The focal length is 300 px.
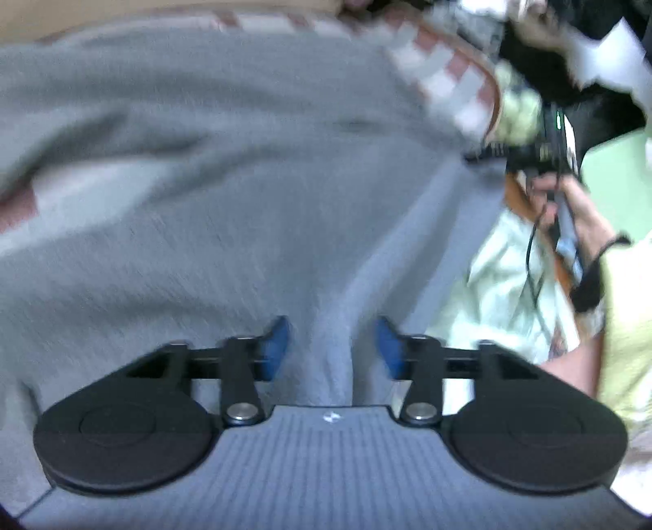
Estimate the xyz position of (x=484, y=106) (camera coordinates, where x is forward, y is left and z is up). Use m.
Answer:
(0.668, -0.415, 0.398)

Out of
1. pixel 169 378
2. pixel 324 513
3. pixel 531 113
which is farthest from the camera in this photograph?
pixel 531 113

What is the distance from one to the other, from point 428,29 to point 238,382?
96.0 centimetres

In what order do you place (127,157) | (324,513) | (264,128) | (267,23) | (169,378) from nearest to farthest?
1. (324,513)
2. (169,378)
3. (127,157)
4. (264,128)
5. (267,23)

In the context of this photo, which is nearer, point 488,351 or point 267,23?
point 488,351

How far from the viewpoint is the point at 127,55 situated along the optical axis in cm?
24.8

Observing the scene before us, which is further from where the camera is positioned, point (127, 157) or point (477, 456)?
point (127, 157)

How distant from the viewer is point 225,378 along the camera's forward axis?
0.240ft

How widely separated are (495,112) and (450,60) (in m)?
0.20

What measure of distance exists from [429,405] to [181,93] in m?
0.34

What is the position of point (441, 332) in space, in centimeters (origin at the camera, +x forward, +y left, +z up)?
(26.8, -10.6, -7.4)

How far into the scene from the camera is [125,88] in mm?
233

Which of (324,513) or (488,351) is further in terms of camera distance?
(488,351)

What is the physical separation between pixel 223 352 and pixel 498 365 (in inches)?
3.40

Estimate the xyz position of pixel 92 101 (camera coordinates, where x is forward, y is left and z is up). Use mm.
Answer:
(209, 246, 158)

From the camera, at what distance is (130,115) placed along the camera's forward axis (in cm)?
22.5

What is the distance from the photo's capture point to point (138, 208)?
0.19m

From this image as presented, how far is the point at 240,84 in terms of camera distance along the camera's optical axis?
11.81 inches

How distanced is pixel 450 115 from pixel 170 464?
0.82 m

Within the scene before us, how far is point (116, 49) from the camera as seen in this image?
24.6 cm

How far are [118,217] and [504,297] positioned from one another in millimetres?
397

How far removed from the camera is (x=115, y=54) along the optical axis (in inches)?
9.50

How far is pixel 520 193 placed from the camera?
0.68 metres
